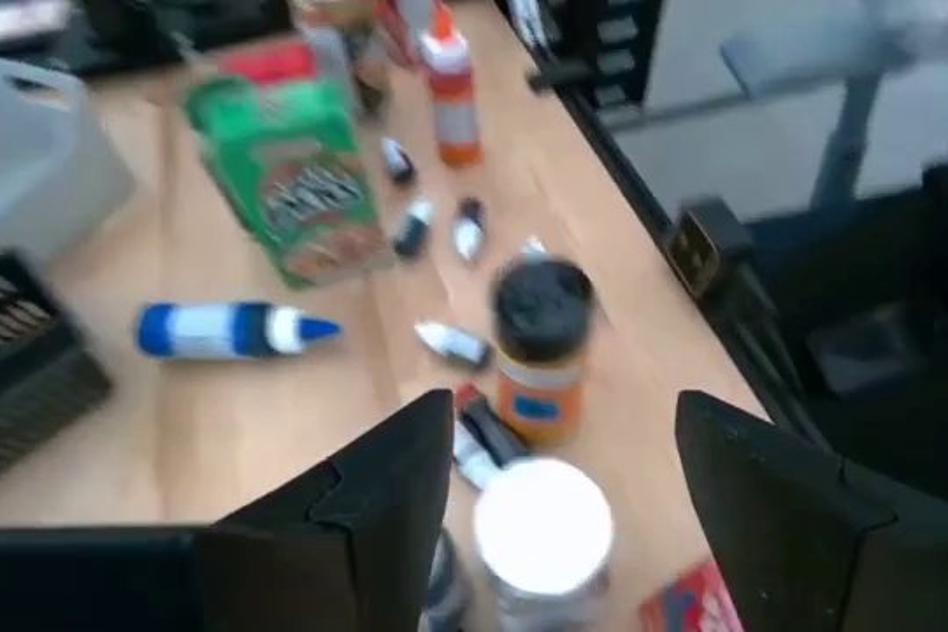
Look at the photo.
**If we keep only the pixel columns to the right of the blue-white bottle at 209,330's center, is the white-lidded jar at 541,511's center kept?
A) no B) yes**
B)

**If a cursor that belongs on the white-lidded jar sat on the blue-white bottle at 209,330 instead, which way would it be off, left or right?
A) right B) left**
B)

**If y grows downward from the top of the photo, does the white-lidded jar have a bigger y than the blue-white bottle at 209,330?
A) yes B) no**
A)

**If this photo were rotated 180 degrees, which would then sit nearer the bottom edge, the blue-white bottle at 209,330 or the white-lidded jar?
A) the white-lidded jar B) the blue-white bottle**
B)

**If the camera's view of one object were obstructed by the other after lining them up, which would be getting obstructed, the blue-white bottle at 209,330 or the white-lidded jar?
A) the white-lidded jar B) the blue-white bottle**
B)

